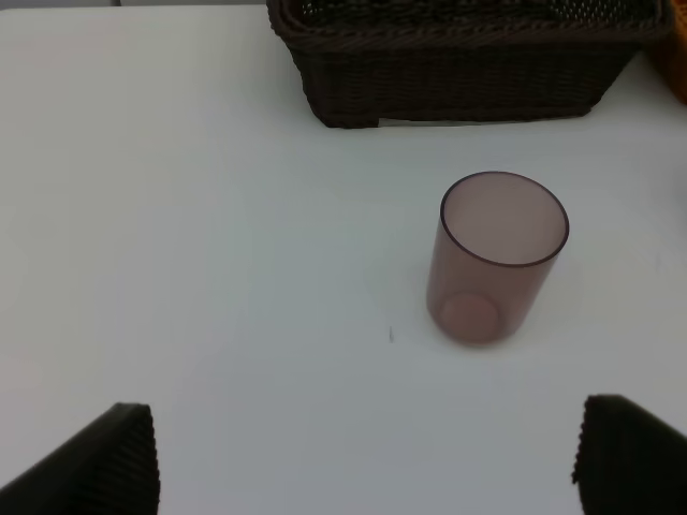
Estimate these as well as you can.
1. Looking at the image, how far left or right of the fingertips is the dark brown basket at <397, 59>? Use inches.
1.3 in right.
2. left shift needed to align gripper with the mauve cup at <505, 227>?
Nope.
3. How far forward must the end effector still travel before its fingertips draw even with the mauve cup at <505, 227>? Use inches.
10.4 in.
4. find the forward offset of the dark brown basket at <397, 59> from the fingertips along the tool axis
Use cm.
38.6 cm.
